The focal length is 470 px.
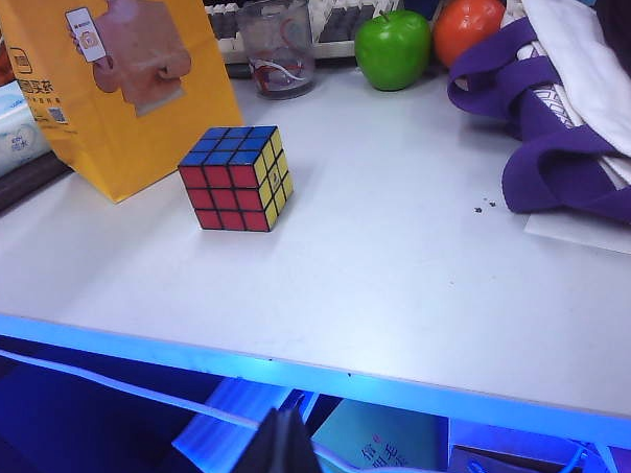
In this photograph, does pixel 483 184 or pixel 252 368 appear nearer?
pixel 252 368

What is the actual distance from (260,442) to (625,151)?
288 mm

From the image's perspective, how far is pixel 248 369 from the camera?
0.892ft

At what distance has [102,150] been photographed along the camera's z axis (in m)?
0.399

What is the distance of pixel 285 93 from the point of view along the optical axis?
54.7cm

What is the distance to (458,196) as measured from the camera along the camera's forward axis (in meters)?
0.351

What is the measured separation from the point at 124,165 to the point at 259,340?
22.9cm

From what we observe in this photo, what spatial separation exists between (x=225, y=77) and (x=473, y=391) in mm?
361

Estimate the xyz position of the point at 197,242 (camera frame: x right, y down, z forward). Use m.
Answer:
(-0.088, 0.005, 0.358)

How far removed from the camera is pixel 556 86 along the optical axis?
336mm

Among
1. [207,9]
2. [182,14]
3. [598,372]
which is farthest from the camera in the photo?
[207,9]

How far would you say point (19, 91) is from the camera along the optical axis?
498mm

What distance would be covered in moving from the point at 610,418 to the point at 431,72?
42.7 cm

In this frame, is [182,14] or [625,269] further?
[182,14]

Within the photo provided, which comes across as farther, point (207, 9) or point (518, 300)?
point (207, 9)

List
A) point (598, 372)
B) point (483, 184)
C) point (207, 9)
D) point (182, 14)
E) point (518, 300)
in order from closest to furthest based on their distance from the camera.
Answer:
1. point (598, 372)
2. point (518, 300)
3. point (483, 184)
4. point (182, 14)
5. point (207, 9)

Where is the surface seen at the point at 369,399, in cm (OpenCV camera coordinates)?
(2.8, 8.6, 25.1)

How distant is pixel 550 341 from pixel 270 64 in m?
0.413

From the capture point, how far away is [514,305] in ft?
0.864

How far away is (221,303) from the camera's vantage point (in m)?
0.304

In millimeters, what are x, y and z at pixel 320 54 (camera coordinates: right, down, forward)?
(6, -224, 584)

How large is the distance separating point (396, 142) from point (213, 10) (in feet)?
1.407

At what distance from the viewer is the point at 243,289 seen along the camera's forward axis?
0.310 m
